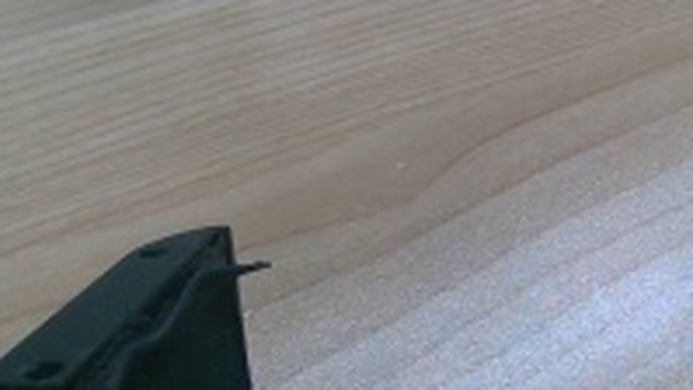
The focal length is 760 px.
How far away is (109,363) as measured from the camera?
73 mm

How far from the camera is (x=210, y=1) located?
172mm

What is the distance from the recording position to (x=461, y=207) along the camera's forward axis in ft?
0.45

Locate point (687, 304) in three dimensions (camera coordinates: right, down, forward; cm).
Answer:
(6.0, 1.9, 12.3)

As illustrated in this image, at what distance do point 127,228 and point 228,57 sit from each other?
0.139ft

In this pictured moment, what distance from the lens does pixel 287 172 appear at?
145 mm

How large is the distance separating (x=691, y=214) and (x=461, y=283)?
0.153 ft

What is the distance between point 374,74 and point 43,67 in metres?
0.06

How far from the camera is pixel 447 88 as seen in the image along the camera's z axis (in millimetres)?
155

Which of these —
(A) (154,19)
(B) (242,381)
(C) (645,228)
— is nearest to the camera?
(B) (242,381)

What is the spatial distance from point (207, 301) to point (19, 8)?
0.11 meters

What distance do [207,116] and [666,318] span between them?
0.308 feet

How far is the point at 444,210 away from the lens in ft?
0.45

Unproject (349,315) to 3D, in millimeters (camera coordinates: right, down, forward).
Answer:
(1, 20, 128)

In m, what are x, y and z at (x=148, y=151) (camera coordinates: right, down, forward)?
(-0.035, -0.007, 0.150)

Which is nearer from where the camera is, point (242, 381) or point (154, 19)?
point (242, 381)

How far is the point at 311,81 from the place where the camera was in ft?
0.52

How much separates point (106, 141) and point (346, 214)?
0.05 metres

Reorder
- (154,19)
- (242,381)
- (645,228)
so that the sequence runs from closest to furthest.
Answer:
(242,381)
(645,228)
(154,19)

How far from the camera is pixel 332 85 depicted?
157 mm

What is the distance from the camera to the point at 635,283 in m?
0.13

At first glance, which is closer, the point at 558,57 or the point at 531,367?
the point at 531,367
